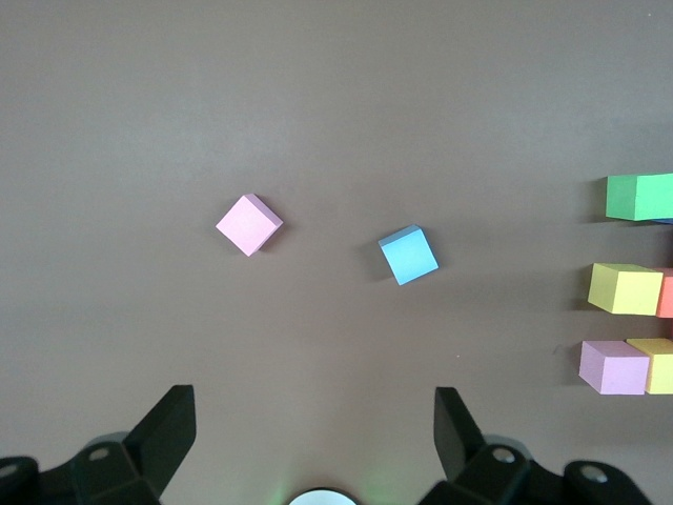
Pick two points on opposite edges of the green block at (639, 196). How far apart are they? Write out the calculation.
True span: about 6.0 cm
Endpoints: (639, 175), (639, 220)
Apparent span = 220 - 175 = 45 px
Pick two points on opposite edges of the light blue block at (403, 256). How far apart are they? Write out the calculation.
True span: about 5.9 cm
Endpoints: (389, 263), (428, 245)
Apparent span = sqrt((428 - 389)^2 + (263 - 245)^2) = 43 px
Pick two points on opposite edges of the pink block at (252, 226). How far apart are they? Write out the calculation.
True span: about 6.5 cm
Endpoints: (231, 207), (266, 239)
Apparent span = sqrt((266 - 231)^2 + (239 - 207)^2) = 47 px
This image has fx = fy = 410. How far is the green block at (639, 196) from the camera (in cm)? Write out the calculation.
Depth = focal length * true span / apparent span = 410 * 6.0 / 45 = 54.7 cm
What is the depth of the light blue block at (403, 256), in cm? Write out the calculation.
Depth = focal length * true span / apparent span = 410 * 5.9 / 43 = 56.3 cm
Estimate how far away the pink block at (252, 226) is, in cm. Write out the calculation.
Depth = focal length * true span / apparent span = 410 * 6.5 / 47 = 56.7 cm
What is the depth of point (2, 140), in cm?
60.5
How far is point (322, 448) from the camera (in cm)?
68.9
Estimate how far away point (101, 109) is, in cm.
59.4
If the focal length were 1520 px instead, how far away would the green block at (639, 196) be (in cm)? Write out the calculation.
Depth = focal length * true span / apparent span = 1520 * 6.0 / 45 = 202.7 cm
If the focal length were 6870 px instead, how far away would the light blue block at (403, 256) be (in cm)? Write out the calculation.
Depth = focal length * true span / apparent span = 6870 * 5.9 / 43 = 942.6 cm
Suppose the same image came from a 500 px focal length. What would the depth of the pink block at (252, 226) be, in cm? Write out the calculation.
Depth = focal length * true span / apparent span = 500 * 6.5 / 47 = 69.1 cm
